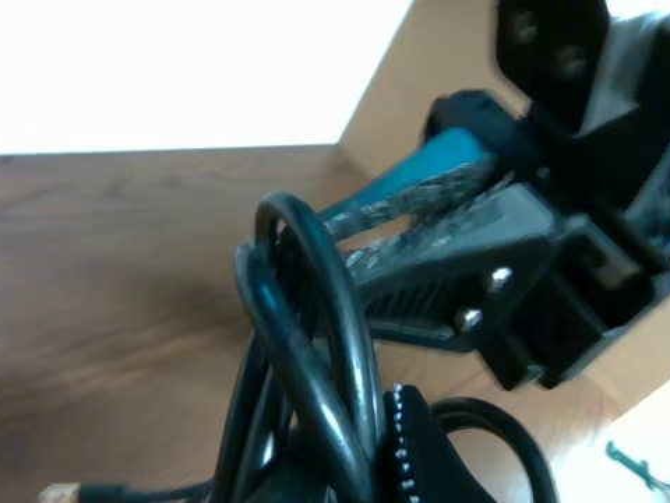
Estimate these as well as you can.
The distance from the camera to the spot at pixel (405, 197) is 13.3cm.
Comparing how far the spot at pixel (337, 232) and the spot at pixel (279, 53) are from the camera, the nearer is the spot at pixel (337, 232).
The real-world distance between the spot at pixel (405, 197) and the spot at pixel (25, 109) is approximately 60.8cm.
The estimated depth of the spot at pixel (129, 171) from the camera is 67.3cm.
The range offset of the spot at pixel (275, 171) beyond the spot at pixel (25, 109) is 28.3cm.
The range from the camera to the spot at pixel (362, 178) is 101.0cm.
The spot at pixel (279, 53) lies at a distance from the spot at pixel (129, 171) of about 31.4cm.
